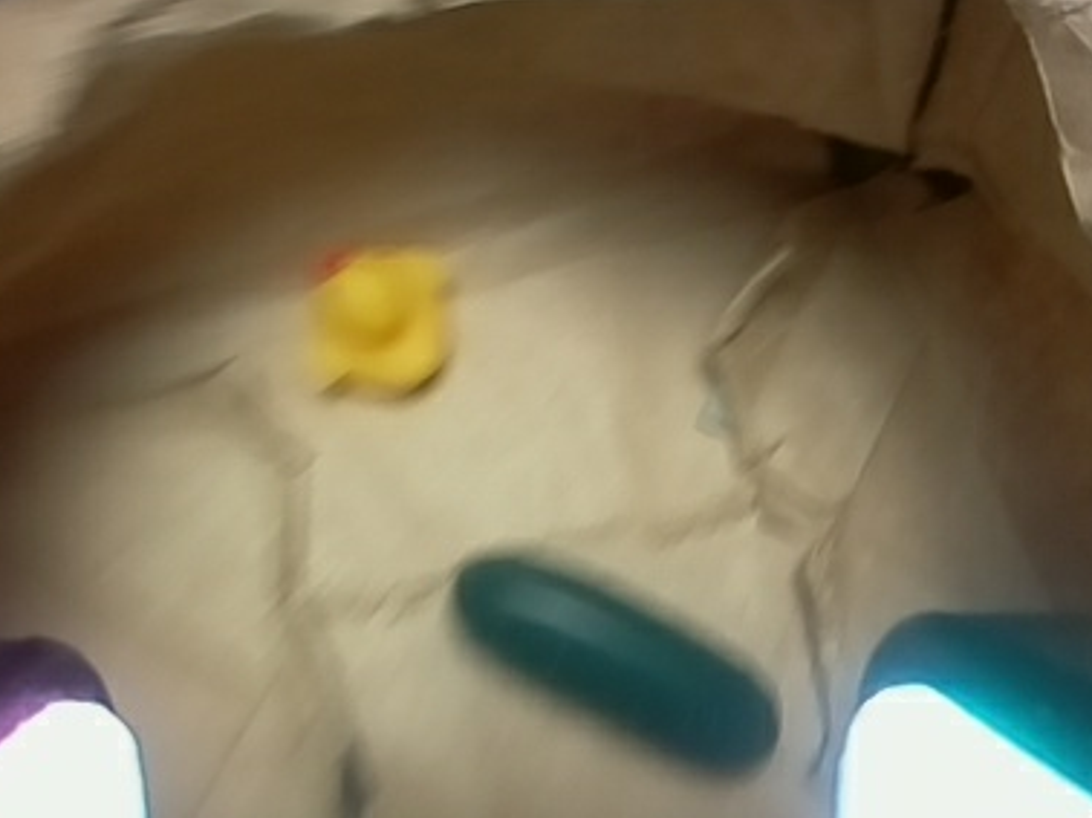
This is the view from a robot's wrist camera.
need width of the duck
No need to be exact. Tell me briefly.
To grasp the duck, the gripper must open about 3 centimetres.

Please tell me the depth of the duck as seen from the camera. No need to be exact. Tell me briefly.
The duck has a depth from the camera of 20 centimetres.

